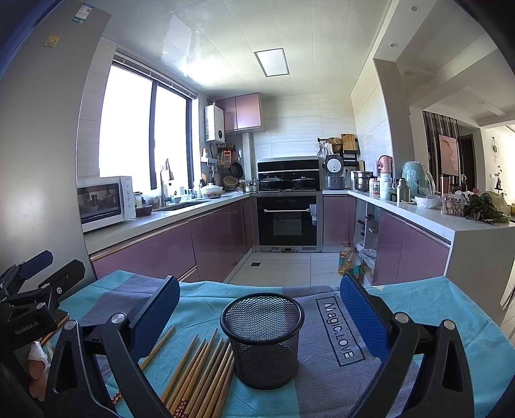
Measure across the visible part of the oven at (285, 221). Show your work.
Physical span ≈ 78.9 cm
Edge pixels: (257, 221), (318, 222)
Span in pixels = √((318 - 257)² + (222 - 221)²) = 61 px
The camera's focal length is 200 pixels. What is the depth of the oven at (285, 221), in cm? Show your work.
Distance from the camera = focal length · physical span / span in pixels = 200 · 78.9 / 61 = 258.7 cm
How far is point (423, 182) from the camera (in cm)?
117.0
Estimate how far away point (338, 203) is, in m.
2.285
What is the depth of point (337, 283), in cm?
172.0
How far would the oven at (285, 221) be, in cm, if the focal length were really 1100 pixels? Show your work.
Distance from the camera = focal length · physical span / span in pixels = 1100 · 78.9 / 61 = 1422.8 cm
